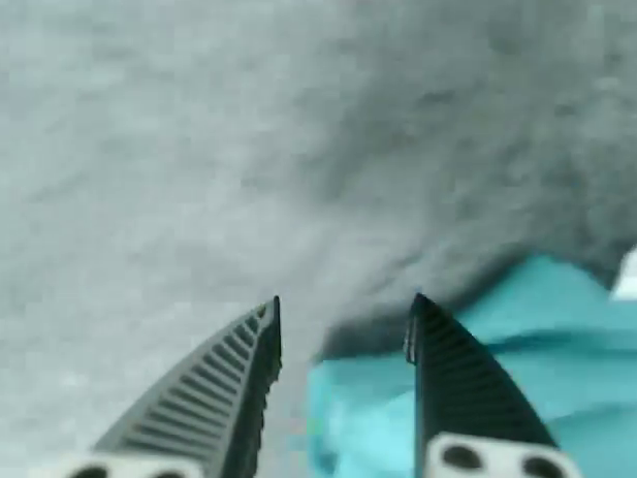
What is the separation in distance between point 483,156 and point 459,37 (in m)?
0.038

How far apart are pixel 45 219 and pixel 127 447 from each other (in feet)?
0.358

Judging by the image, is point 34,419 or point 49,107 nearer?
point 49,107

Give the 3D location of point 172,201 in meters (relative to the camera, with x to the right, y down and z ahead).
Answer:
(-0.049, -0.013, 0.158)

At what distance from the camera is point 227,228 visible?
0.162 meters

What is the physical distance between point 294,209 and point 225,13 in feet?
0.207

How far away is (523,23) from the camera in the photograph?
0.463 ft

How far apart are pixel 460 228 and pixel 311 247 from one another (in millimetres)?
53

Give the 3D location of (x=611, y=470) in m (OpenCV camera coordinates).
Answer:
(0.123, 0.097, 0.193)

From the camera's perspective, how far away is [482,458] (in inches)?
2.88

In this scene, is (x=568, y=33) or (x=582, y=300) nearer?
(x=568, y=33)

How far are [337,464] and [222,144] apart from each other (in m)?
0.137

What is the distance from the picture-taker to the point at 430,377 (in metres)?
0.096

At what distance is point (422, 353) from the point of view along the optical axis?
0.104m

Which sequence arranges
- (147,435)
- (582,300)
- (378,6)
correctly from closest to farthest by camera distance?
(147,435), (378,6), (582,300)

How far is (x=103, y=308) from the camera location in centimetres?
17.1

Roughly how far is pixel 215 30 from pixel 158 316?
101mm

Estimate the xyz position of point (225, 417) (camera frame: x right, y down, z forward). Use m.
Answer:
(-0.017, 0.032, 0.085)

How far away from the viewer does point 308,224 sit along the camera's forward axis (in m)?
0.161

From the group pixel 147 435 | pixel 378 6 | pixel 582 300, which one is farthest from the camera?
pixel 582 300

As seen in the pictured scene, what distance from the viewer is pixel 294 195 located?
158 mm

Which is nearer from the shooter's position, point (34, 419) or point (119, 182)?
point (119, 182)

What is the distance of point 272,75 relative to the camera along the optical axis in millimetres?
145
